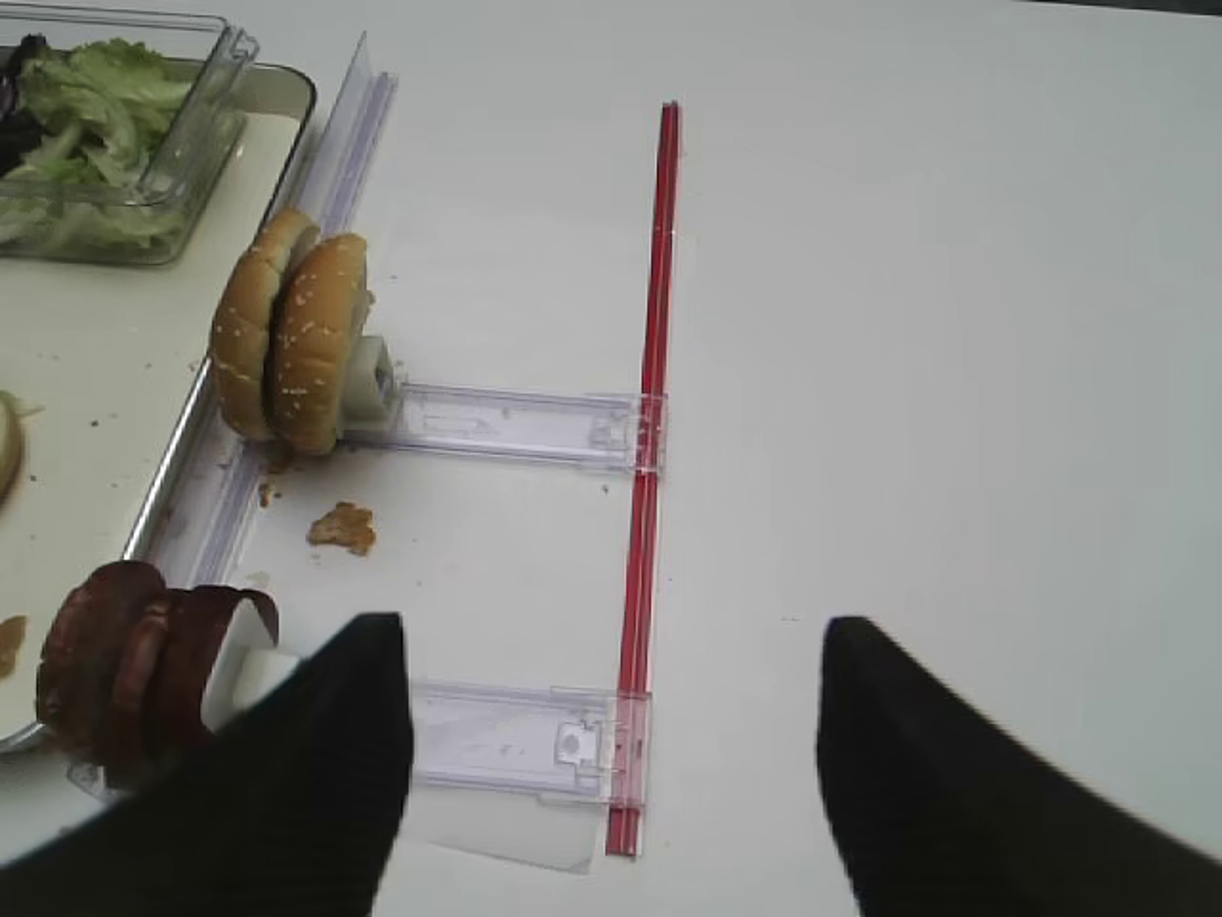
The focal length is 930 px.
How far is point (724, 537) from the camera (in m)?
0.378
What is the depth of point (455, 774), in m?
0.320
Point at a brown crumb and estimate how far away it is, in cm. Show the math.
Position in the image: (342, 526)
Opposite edges: (316, 520), (377, 534)
Span in the image = √((377 - 316)² + (534 - 520)²) = 63 px
True span ≈ 2.5 cm
Depth = focal length · true span / span in the image = 930 · 2.5 / 63 = 36.9 cm
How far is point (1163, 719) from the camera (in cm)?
34.3
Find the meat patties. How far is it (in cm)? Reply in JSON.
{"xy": [132, 660], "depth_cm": 27.8}
